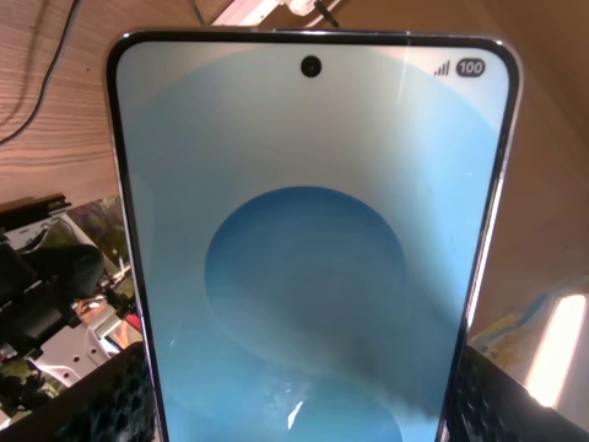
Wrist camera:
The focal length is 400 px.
What's the depth to the phone @ (308, 221)?

7.9 centimeters

Estimate depth: the surface at (584, 382).

177.3 centimeters

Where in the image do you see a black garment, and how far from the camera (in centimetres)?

not found

